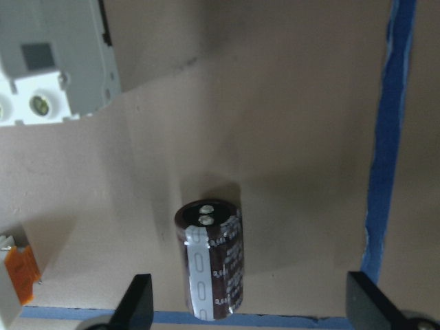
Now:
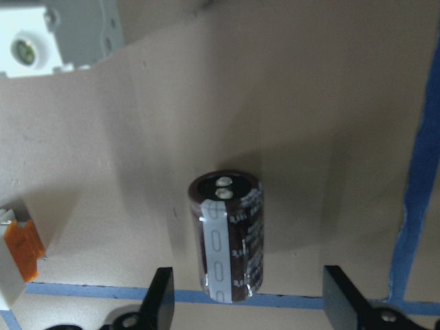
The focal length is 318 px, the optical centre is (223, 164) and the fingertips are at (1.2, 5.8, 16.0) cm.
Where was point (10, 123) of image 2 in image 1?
[16, 157]
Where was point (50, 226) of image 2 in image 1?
[47, 251]
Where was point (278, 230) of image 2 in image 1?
[256, 253]
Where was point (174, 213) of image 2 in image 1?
[162, 238]
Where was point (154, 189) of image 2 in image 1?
[144, 216]
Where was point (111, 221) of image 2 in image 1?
[104, 246]
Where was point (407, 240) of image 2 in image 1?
[371, 261]
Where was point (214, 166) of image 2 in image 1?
[198, 195]
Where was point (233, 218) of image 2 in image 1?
[214, 242]
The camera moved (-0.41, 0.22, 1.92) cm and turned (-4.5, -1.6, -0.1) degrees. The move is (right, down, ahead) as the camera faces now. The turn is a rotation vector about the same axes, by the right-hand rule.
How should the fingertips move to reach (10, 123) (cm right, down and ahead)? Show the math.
In image 1: (16, 157)
Lens distortion: small
Corrected for the turn = (16, 157) rotated by (4.5, 1.6, 0.1) degrees = (28, 132)
Parallax in x = 28 - 10 = 18 px
Pixels from centre = 28 - 223 = -195 px
Depth = (focal length * move right - pixels from centre * move ahead) / parallax = (318 * (-0.41) - (-195) * 1.92) / 18 = (-130.38 - (-374.4)) / 18 = 244.02 / 18 = 13.6 cm
Right of the camera = (x - centre x) * depth / focal length = (10 - 223) * 13.6 / 318 = -9.1 cm
Down from the camera = (y - centre y) * depth / focal length = (123 - 164) * 13.6 / 318 = -1.8 cm
From the fingertips = (right, down, depth) - fingertips = (-9.1, -1.8, 13.6) - (1.2, 5.8, 16.0) = (-10.3, -7.6, -2.4) cm
Between the fingers? no
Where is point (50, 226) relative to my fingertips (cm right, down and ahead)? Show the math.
In image 1: (47, 251)
Lens distortion: small
Corrected for the turn = (47, 251) rotated by (4.5, 1.6, 0.1) degrees = (61, 223)
Parallax in x = 61 - 50 = 11 px
Pixels from centre = 61 - 223 = -162 px
Depth = (focal length * move right - pixels from centre * move ahead) / parallax = (318 * (-0.41) - (-162) * 1.92) / 11 = (-130.38 - (-311.04)) / 11 = 180.66 / 11 = 16.4 cm
Right of the camera = (x - centre x) * depth / focal length = (50 - 223) * 16.4 / 318 = -8.9 cm
Down from the camera = (y - centre y) * depth / focal length = (226 - 164) * 16.4 / 318 = 3.2 cm
From the fingertips = (right, down, depth) - fingertips = (-8.9, 3.2, 16.4) - (1.2, 5.8, 16.0) = (-10.1, -2.6, 0.4) cm
Between the fingers? no
